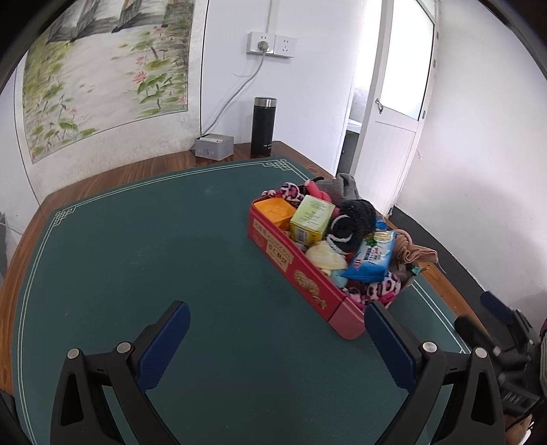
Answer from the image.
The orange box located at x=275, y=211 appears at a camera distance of 12.5 inches.
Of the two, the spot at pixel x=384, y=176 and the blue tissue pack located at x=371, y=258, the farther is the spot at pixel x=384, y=176.
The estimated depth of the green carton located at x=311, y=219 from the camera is 10.4 inches.
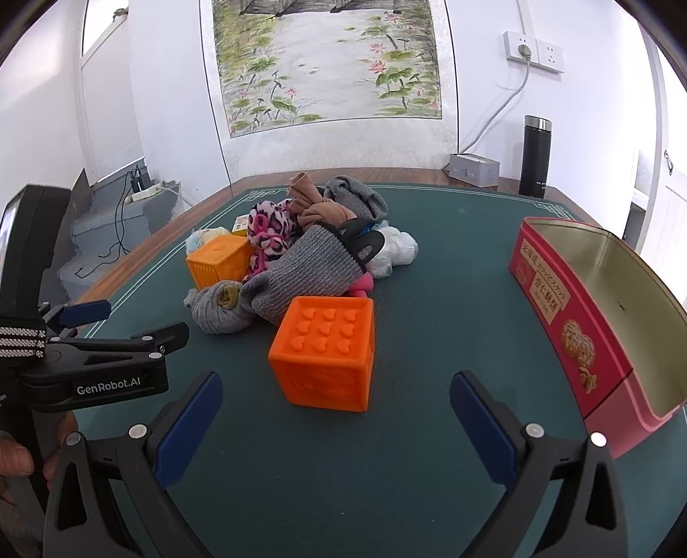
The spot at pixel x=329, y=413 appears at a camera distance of 6.1 inches.
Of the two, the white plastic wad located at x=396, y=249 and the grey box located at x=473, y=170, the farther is the grey box.
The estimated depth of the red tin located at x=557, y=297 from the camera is 6.8 inches.
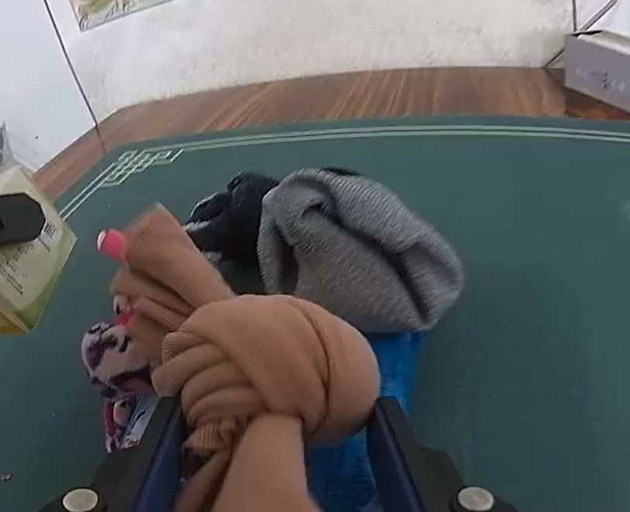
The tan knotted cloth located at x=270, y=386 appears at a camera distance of 4.1 inches.
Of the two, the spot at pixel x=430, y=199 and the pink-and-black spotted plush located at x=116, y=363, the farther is the spot at pixel x=430, y=199.
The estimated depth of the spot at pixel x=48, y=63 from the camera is 26.0 inches.
